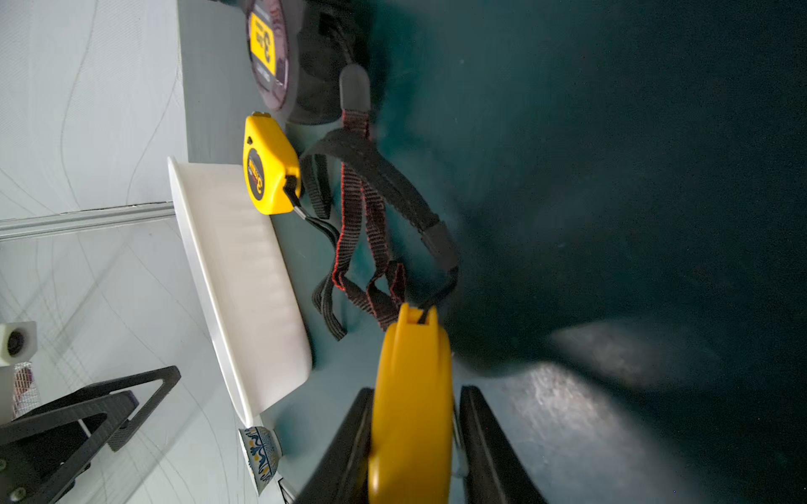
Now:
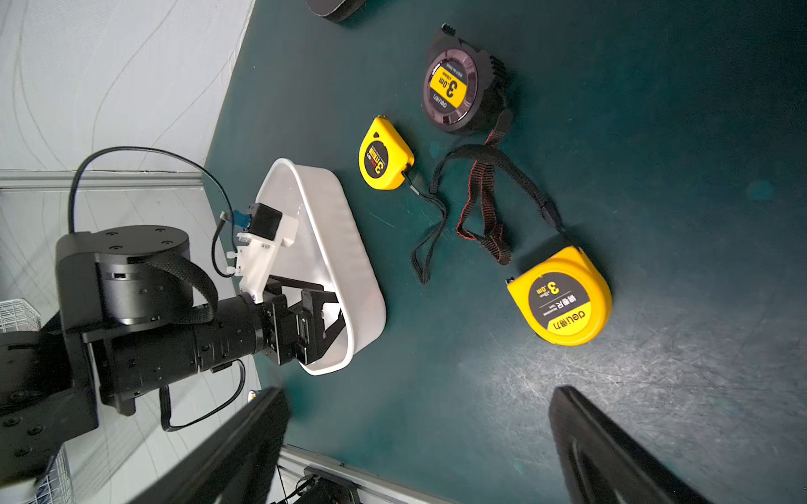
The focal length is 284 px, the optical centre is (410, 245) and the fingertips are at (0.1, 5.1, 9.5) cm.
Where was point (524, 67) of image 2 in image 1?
out of view
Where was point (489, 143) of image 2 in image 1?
[336, 131]
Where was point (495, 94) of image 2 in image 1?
[329, 40]
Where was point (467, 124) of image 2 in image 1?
[299, 102]
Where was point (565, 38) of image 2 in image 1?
out of view
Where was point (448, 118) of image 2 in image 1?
[279, 98]
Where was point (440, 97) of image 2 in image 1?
[262, 66]
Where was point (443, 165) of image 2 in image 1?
[327, 173]
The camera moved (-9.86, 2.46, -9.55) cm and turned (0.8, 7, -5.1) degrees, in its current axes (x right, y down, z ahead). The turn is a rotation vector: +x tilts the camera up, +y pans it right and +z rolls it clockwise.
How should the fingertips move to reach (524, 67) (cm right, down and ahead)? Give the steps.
In image 1: out of view, so can't triangulate
Depth ≈ 21.0 cm
Right of the camera ≈ 8.4 cm
Down from the camera ≈ -12.3 cm
From the fingertips = (right, down, depth) − fingertips = (8.4, -12.3, 21.0) − (0.1, 5.1, 9.5) = (8.3, -17.4, 11.5) cm
Between the fingers? no
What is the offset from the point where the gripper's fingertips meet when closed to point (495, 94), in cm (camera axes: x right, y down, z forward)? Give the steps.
In image 1: (329, 40)
Lens distortion: small
Corrected for the turn = (329, 40) rotated by (-0.8, -7, 5.1) degrees = (310, 30)
Disparity in x = 310 − 495 = -185 px
Pixels from centre = 310 − 410 = -100 px
Depth = (focal length × move right − pixels from centre × move ahead) ÷ disparity = (284 × (-9.86) − (-100) × (-9.55)) ÷ (-185) = (-2800.24 − 955) ÷ (-185) = -3755.24 ÷ (-185) = 20.3 cm
Right of the camera ≈ 6.0 cm
Down from the camera ≈ -10.1 cm
From the fingertips = (right, down, depth) − fingertips = (6.0, -10.1, 20.3) − (0.1, 5.1, 9.5) = (5.9, -15.2, 10.8) cm
Between the fingers? no
